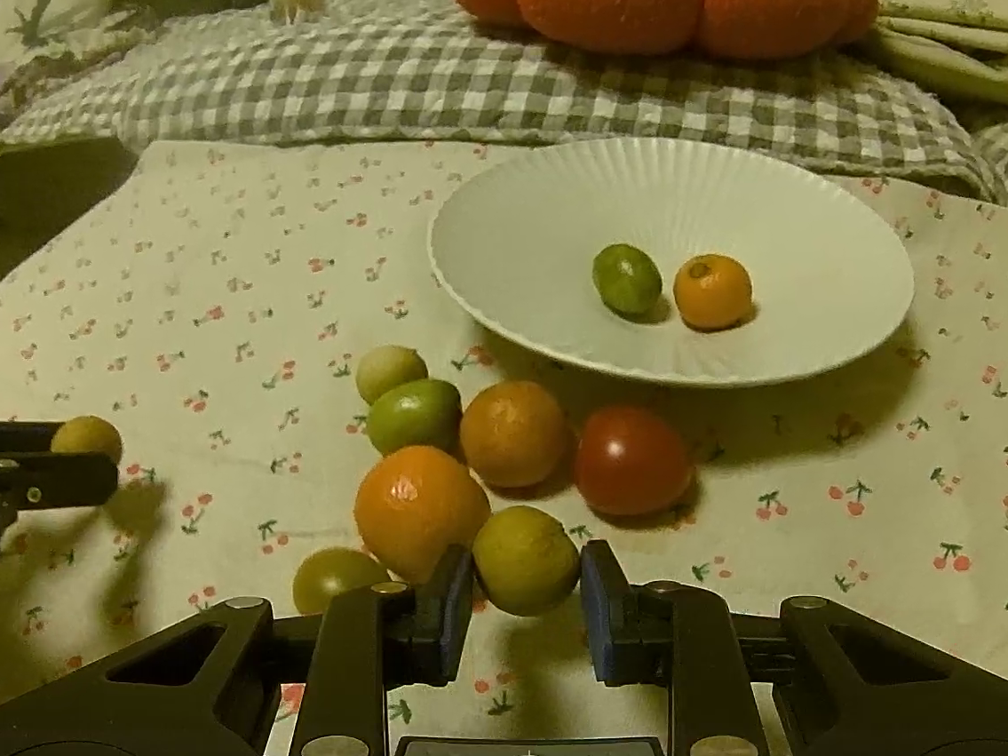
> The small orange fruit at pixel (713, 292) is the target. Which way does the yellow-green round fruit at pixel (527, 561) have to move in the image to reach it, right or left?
right
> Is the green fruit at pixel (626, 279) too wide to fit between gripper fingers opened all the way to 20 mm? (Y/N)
Y
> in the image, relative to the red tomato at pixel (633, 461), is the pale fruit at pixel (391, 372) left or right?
left
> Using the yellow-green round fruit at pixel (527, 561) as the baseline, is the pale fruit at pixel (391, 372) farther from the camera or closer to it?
farther
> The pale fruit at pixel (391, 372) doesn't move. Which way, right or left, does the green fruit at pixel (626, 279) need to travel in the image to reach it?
left
